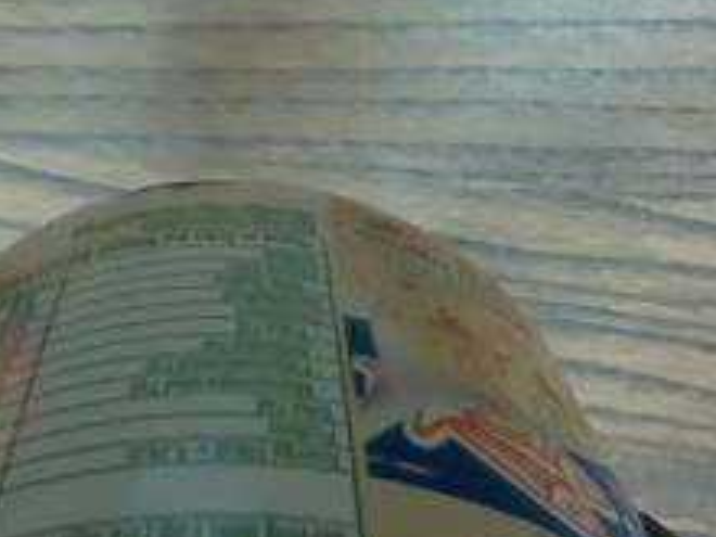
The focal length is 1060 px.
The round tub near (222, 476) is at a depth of 6.5 cm.
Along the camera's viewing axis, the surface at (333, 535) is 6.3 cm out.
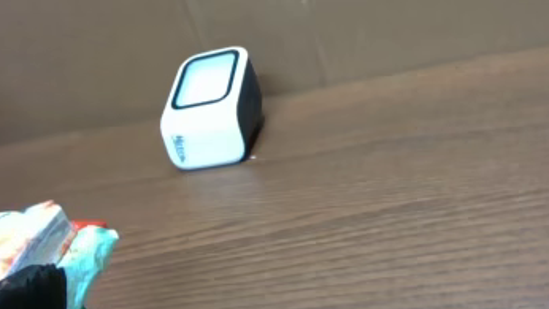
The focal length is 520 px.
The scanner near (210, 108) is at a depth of 53.5 cm.
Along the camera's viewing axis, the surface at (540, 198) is 36.0 cm out.
